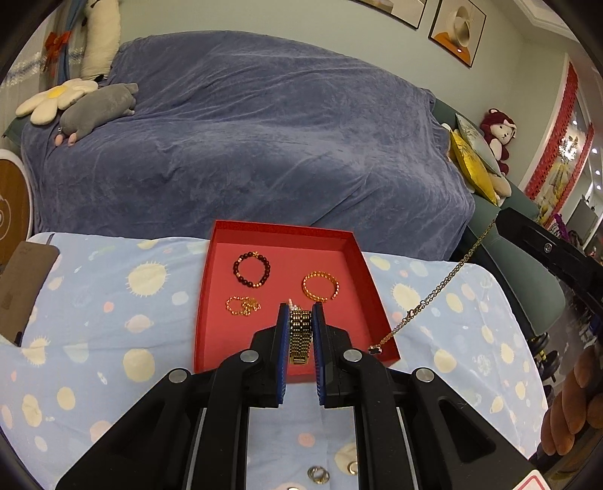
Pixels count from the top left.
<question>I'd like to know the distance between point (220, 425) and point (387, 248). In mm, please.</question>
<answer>Around 984 mm, point to point.</answer>
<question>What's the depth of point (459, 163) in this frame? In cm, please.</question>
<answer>112.9 cm, roughly.</answer>
